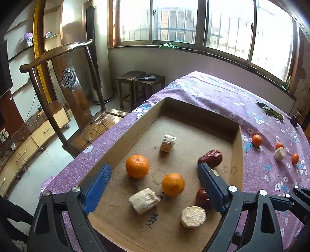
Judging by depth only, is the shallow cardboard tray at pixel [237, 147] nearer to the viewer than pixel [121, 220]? No
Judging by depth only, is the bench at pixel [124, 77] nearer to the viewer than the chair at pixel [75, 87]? No
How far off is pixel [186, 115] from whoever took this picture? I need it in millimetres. 294 mm or so.
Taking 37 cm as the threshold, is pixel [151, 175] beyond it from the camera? No
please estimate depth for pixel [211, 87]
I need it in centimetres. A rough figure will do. About 50 cm.
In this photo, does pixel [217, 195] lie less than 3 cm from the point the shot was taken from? No
